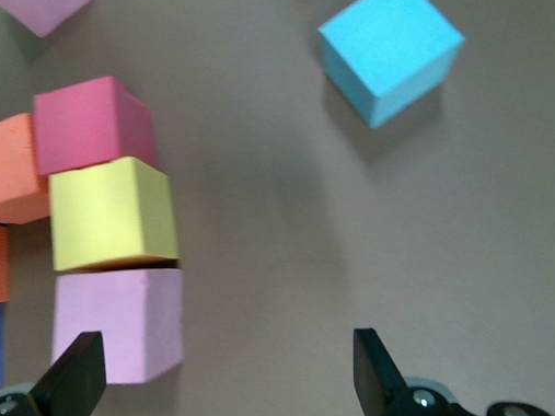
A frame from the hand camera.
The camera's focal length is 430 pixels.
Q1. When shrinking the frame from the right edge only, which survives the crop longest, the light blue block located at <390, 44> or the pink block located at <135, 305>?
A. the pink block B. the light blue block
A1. A

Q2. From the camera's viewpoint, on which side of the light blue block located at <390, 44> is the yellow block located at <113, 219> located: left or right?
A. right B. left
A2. B

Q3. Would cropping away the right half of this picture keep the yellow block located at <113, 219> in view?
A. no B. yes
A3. B

